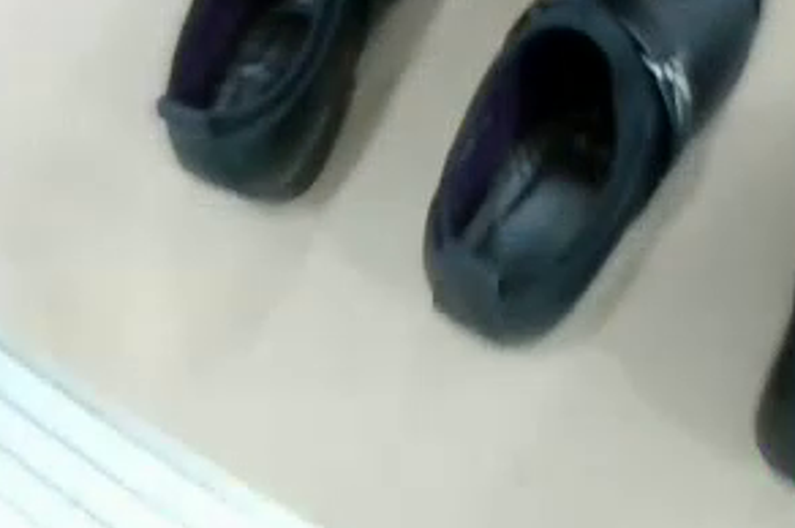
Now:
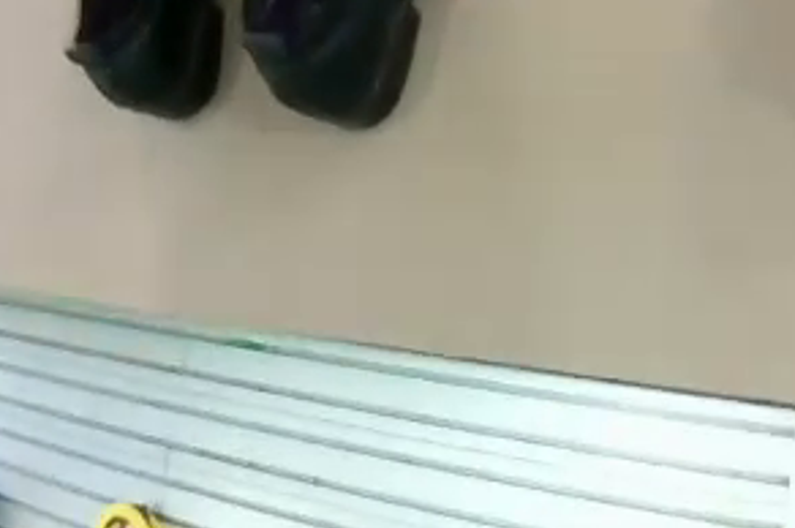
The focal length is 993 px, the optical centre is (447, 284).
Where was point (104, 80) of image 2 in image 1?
[192, 151]
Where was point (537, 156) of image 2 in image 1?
[703, 476]
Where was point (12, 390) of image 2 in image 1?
out of view
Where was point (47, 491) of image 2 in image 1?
out of view
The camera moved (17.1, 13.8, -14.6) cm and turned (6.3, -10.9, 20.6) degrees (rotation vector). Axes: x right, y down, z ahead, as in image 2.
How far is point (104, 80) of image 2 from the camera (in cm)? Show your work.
Same point in image 1: (192, 151)
Lens distortion: too large to triangulate
Depth by eye ≈ 56.2 cm
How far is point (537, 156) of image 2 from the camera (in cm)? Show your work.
Same point in image 1: (703, 476)
Lens distortion: too large to triangulate
Depth by eye ≈ 52.9 cm
